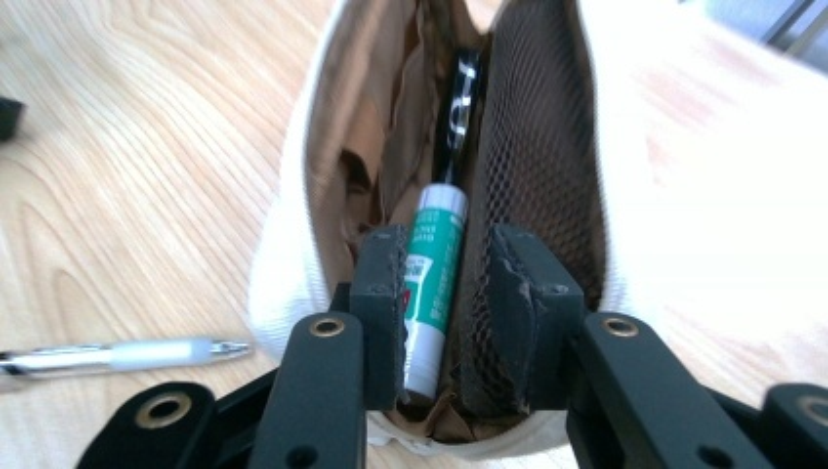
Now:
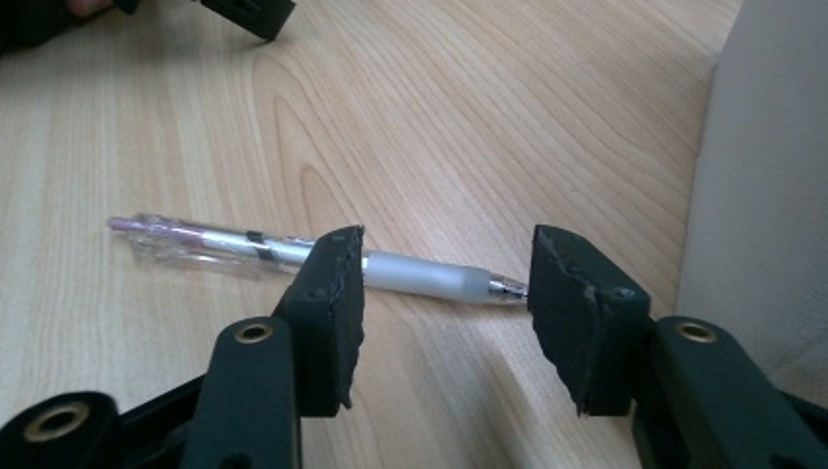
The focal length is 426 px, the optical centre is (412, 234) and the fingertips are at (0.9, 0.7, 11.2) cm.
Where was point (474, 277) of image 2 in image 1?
[198, 345]
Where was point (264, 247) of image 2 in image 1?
[10, 363]
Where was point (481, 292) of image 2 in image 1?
[205, 355]
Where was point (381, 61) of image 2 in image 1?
[128, 147]
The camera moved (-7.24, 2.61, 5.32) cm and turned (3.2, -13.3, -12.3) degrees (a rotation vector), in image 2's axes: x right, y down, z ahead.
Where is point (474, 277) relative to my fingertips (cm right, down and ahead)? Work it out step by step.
Same point in image 1: (198, 345)
Lens distortion: small
Corrected for the turn = (198, 345) rotated by (-3.2, 13.3, 12.3) degrees = (289, 325)
Parallax in x = 289 - 474 = -185 px
Pixels from centre = 289 - 412 = -123 px
Depth = (focal length · move right - pixels from centre · move ahead) / parallax = (426 · (-7.24) - (-123) · 5.32) / (-185) = (-3084.24 - (-654.36)) / (-185) = -2429.88 / (-185) = 13.1 cm
Right of the camera = (x - centre x) · depth / focal length = (474 - 412) · 13.1 / 426 = 1.9 cm
Down from the camera = (y - centre y) · depth / focal length = (277 - 234) · 13.1 / 426 = 1.3 cm
Offset = (right, down, depth) - fingertips = (1.9, 1.3, 13.1) - (0.9, 0.7, 11.2) = (1.0, 0.6, 1.9) cm
Between the fingers? no
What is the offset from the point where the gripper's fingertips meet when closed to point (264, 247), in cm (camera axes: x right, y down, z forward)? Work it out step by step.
Same point in image 1: (10, 363)
Lens distortion: small
Corrected for the turn = (10, 363) rotated by (-3.2, 13.3, 12.3) degrees = (145, 300)
Parallax in x = 145 - 264 = -119 px
Pixels from centre = 145 - 412 = -267 px
Depth = (focal length · move right - pixels from centre · move ahead) / parallax = (426 · (-7.24) - (-267) · 5.32) / (-119) = (-3084.24 - (-1420.44)) / (-119) = -1663.8 / (-119) = 14.0 cm
Right of the camera = (x - centre x) · depth / focal length = (264 - 412) · 14.0 / 426 = -4.9 cm
Down from the camera = (y - centre y) · depth / focal length = (247 - 234) · 14.0 / 426 = 0.4 cm
Offset = (right, down, depth) - fingertips = (-4.9, 0.4, 14.0) - (0.9, 0.7, 11.2) = (-5.8, -0.3, 2.8) cm
Between the fingers? no
